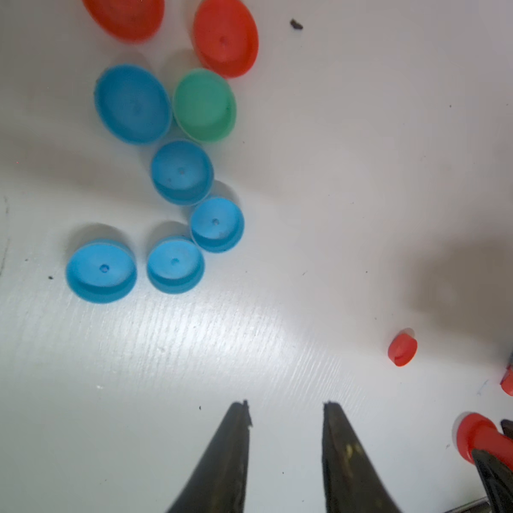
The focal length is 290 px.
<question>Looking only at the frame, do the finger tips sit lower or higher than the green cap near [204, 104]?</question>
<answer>lower</answer>
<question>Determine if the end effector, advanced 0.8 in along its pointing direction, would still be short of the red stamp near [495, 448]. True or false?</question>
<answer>true</answer>
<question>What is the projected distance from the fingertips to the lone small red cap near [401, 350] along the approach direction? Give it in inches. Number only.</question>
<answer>4.7</answer>
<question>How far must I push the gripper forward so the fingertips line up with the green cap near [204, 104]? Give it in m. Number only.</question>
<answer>0.072</answer>
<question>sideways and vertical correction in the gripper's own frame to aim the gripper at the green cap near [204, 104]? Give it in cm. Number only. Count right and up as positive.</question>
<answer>-3.4, 8.6</answer>
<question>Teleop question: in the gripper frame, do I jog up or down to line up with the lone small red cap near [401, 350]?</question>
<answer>down</answer>
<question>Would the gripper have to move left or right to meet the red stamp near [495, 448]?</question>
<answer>right</answer>
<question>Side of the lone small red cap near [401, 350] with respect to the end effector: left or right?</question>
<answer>right</answer>
